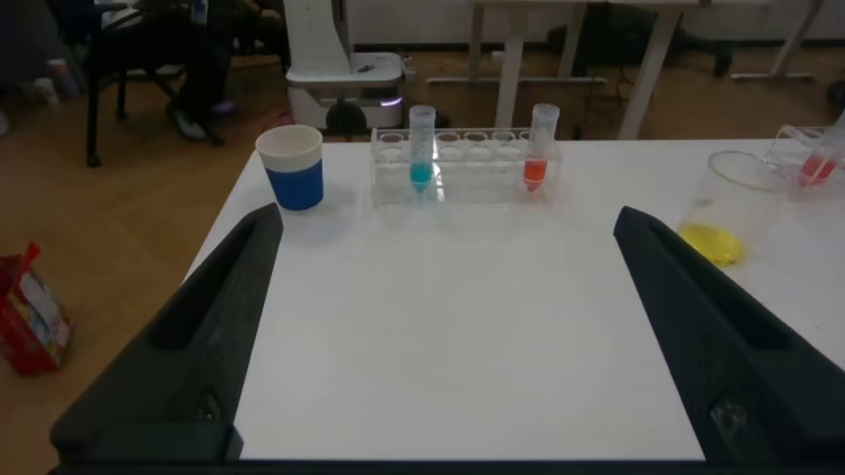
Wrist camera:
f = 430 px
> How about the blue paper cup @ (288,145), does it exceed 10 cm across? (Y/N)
N.
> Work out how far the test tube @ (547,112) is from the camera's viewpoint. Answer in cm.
49.8
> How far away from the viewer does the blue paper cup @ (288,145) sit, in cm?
52.2
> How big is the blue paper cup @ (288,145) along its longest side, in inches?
4.0
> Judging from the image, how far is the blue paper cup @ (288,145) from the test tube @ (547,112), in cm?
31.2
